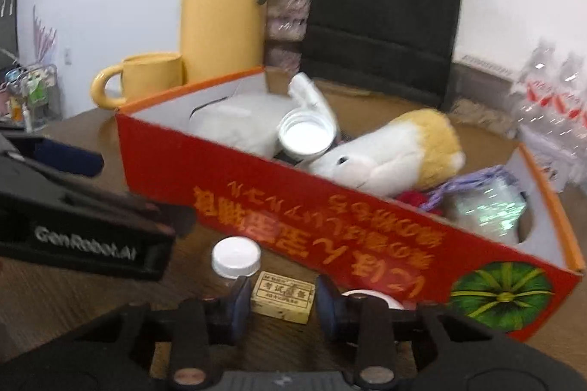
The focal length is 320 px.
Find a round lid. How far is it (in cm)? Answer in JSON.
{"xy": [236, 257], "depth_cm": 18.8}
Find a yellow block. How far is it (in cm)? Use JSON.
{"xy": [284, 298], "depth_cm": 14.6}
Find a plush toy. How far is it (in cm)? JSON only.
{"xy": [418, 150], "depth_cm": 20.6}
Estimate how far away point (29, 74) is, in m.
1.189
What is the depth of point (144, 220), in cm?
10.0
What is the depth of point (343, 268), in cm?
18.0
